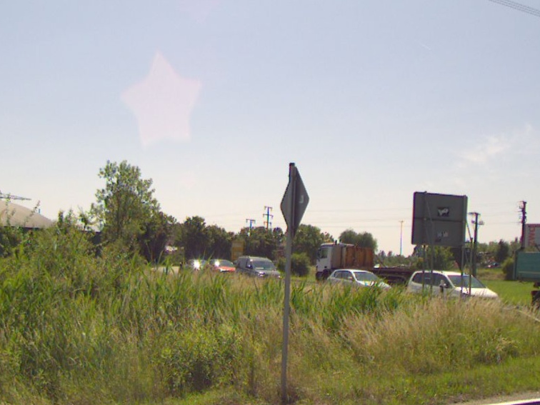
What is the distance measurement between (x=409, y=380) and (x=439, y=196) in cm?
1515

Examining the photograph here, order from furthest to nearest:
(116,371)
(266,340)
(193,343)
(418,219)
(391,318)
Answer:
1. (418,219)
2. (391,318)
3. (266,340)
4. (193,343)
5. (116,371)

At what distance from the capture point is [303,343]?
37.8 ft

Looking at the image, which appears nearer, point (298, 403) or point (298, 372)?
point (298, 403)

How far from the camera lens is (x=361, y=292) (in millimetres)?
14578

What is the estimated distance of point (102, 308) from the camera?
973cm

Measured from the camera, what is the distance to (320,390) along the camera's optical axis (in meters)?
8.14

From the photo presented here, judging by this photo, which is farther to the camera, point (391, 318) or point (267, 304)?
point (391, 318)

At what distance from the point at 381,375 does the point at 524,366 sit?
3.11 metres

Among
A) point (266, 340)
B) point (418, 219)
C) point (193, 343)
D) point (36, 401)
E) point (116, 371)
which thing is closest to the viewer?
point (36, 401)

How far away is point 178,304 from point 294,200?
3767 millimetres

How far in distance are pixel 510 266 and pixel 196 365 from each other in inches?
747

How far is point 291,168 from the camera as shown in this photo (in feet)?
26.9

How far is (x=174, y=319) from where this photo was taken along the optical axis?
10808mm

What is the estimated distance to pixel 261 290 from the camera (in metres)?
11.9

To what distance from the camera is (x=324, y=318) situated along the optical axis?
14082 millimetres

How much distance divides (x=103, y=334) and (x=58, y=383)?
1.20 meters

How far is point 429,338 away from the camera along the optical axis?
455 inches

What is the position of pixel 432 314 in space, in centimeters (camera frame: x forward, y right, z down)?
(1291, 287, 194)

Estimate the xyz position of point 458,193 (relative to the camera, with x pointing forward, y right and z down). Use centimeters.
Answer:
(2394, 600, -22)

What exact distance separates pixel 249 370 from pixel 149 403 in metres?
2.69

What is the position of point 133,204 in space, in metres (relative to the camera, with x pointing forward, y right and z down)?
(70.27, -13.83, 0.14)

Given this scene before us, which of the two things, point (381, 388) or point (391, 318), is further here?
point (391, 318)
